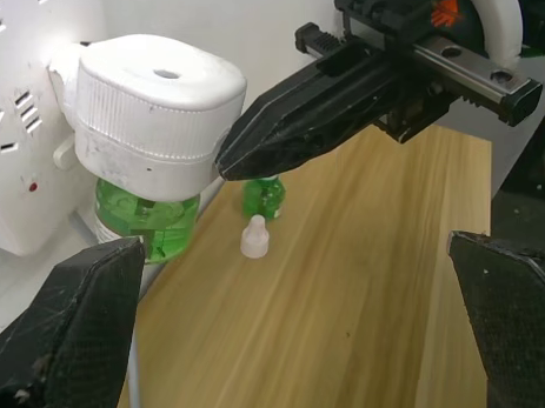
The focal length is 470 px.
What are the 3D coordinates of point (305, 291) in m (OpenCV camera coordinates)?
(0.030, 0.079, 0.420)

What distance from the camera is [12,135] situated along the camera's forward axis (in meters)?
0.17

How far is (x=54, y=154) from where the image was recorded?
0.20m

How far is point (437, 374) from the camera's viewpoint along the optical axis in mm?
374

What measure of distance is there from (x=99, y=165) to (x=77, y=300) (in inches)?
3.89

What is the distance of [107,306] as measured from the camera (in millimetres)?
78

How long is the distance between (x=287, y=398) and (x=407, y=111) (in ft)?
0.82

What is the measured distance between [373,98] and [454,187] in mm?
410

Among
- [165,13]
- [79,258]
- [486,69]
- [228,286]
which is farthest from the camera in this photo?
[228,286]

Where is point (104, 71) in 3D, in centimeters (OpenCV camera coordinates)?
(-5.2, -4.1, 14.2)

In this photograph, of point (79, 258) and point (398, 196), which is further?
point (398, 196)

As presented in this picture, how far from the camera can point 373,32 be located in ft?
0.57

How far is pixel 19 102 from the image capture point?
0.549ft

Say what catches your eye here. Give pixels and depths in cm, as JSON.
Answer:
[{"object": "white cap", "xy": [256, 239], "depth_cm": 43.9}]

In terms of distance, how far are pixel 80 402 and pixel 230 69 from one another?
128 mm

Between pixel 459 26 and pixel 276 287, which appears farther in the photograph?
pixel 276 287

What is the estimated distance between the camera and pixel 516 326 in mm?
79

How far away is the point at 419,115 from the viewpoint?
192 mm
